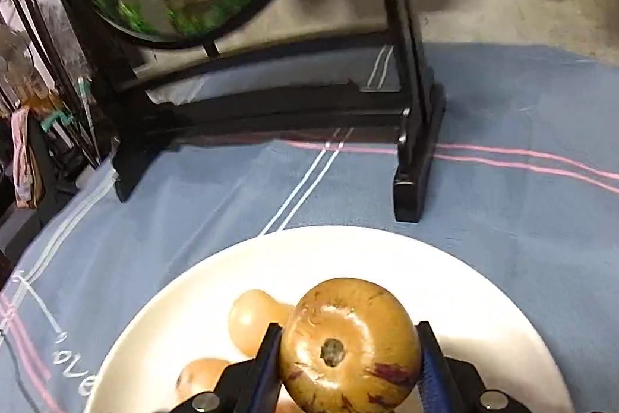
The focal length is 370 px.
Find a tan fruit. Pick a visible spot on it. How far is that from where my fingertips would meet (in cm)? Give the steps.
Where the fingertips would meet: at (355, 340), depth ~ 12.9 cm
Tan fruit: at (351, 351), depth ~ 9.5 cm
Forward = object depth - fingertip depth = 9.5 - 12.9 = -3.4 cm
Right of the fingertips ~ -0.1 cm
Down from the fingertips ~ -0.6 cm
Distance = sqrt(forward**2 + right**2 + down**2) = sqrt((-3.4)**2 + (-0.1)**2 + (-0.6)**2) = 3.5 cm
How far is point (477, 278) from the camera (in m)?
0.162
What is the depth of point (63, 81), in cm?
123.6
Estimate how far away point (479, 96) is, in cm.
30.3
